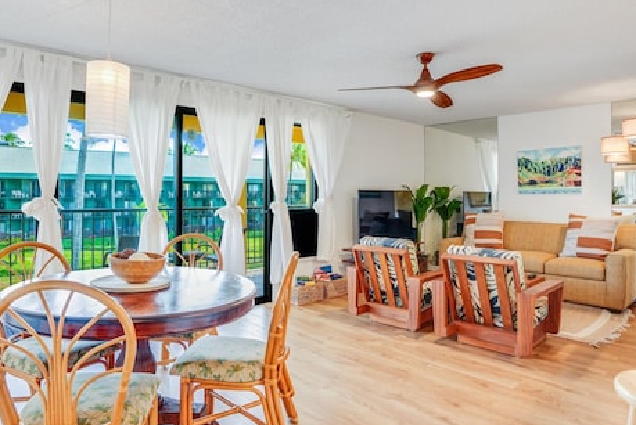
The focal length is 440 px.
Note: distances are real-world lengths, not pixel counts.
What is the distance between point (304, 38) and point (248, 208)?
2.43m

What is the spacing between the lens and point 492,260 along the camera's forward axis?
125 inches

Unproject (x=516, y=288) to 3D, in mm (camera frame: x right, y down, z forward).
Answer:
(1412, 546, 3254)

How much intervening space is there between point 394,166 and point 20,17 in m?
5.01

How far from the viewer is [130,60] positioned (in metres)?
3.64

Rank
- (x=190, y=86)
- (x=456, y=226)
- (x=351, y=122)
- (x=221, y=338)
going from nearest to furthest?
(x=221, y=338), (x=190, y=86), (x=351, y=122), (x=456, y=226)

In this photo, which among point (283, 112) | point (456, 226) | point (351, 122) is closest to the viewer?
point (283, 112)

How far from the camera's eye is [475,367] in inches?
124

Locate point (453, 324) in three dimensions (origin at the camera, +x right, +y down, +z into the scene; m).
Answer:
(1.11, 0.92, 3.70)

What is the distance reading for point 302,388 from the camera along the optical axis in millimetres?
2761

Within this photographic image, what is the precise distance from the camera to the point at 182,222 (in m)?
4.32

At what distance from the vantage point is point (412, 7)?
271cm

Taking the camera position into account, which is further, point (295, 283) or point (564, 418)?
point (295, 283)

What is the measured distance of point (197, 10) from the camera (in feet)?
8.80

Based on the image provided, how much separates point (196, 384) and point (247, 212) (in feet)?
10.8

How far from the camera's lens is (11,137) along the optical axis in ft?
11.7

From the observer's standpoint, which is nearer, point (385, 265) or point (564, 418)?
point (564, 418)

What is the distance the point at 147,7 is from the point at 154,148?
4.78ft

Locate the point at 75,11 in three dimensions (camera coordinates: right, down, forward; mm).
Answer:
(-1505, -1246, 2634)

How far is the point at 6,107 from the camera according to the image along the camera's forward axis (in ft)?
11.3

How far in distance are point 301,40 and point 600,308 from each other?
13.6 ft

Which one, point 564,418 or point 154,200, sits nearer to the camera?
point 564,418

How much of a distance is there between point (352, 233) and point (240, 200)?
1852mm
